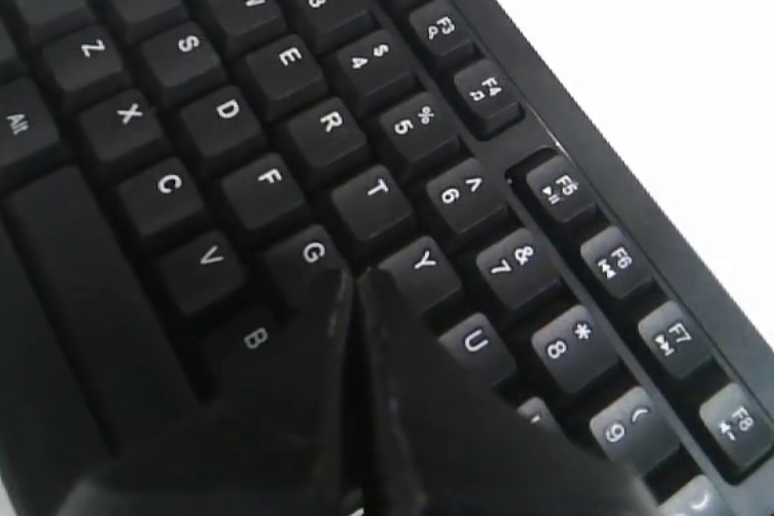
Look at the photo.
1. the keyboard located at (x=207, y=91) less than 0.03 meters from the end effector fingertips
no
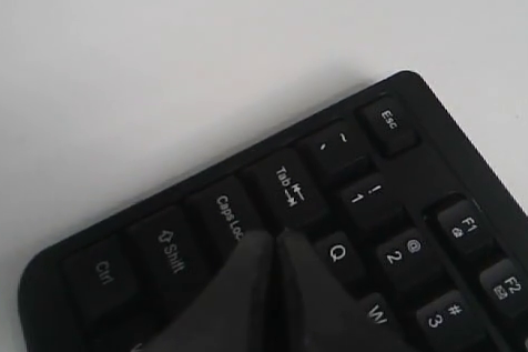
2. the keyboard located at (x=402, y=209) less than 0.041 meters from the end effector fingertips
no
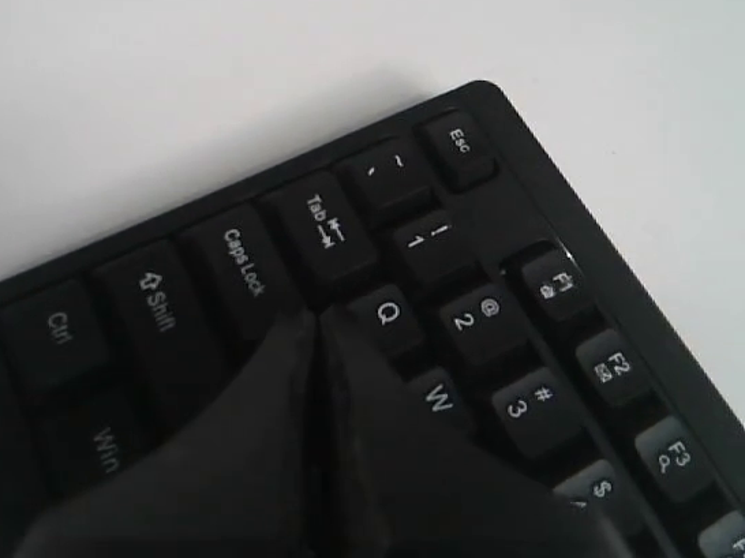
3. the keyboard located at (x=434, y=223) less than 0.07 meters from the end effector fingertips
yes
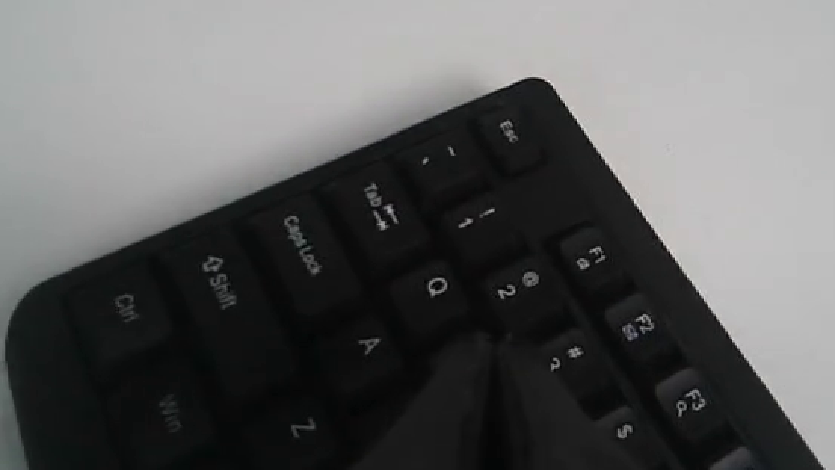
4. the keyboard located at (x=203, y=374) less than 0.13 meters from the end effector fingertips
yes
